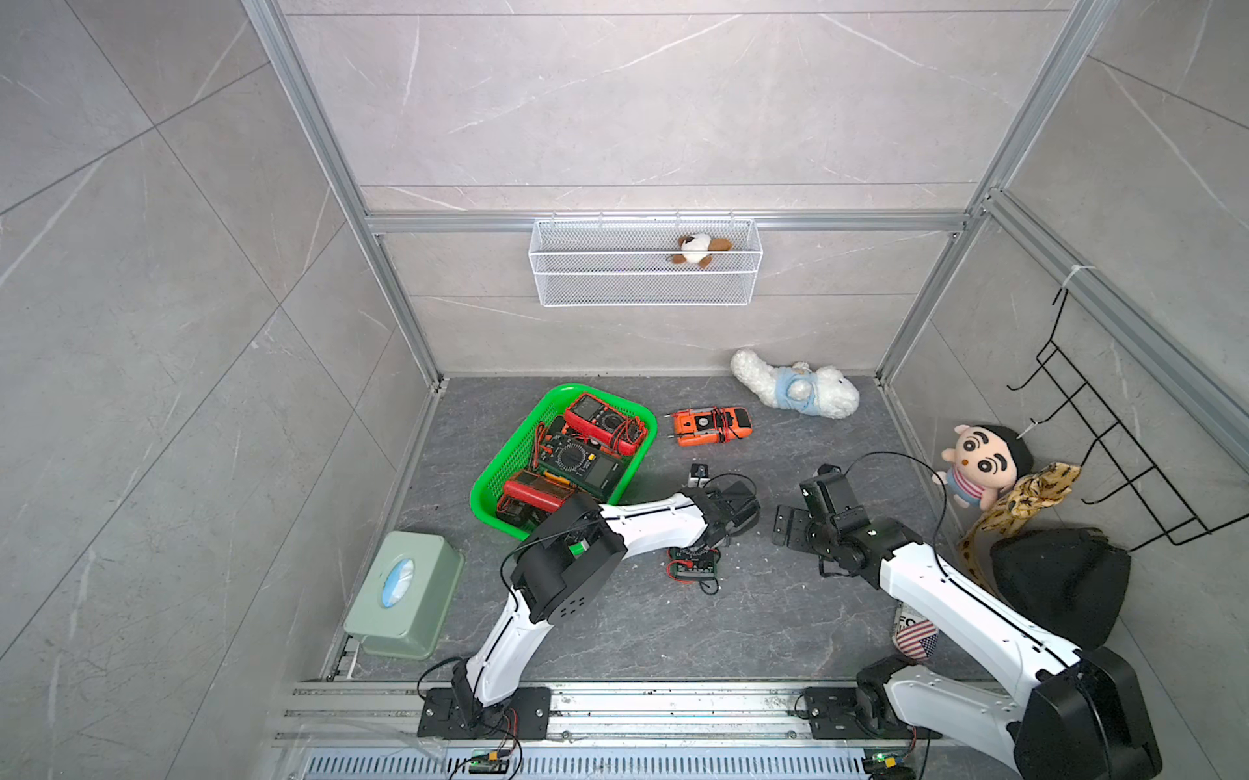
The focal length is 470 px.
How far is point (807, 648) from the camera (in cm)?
81.4
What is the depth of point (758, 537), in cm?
94.4
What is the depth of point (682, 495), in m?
0.687
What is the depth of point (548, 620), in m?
0.525
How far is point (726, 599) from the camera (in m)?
0.870
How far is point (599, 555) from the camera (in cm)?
51.8
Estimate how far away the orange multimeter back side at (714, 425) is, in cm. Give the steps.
Edges: (674, 430), (753, 420)
Actual size ≈ 18.4 cm
Size in pixels = sqrt((753 - 674)^2 + (430 - 420)^2) = 80 px
Depth = focal length * actual size / size in pixels = 470 * 18.4 / 80 = 108.1 cm
